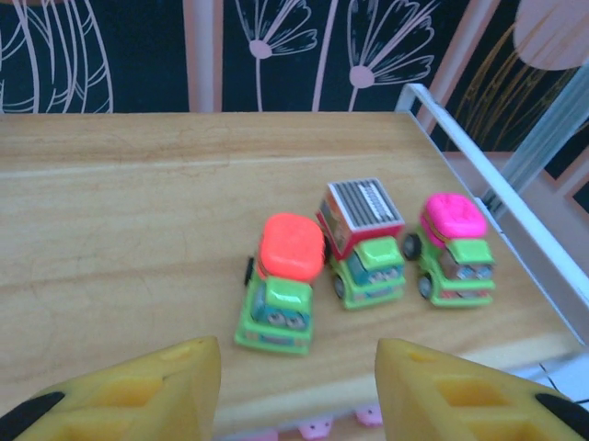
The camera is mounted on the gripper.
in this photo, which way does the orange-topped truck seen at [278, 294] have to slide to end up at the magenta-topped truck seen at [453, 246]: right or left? right
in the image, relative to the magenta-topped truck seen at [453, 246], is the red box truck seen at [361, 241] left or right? left
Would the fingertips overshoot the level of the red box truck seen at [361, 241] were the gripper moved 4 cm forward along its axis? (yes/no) no
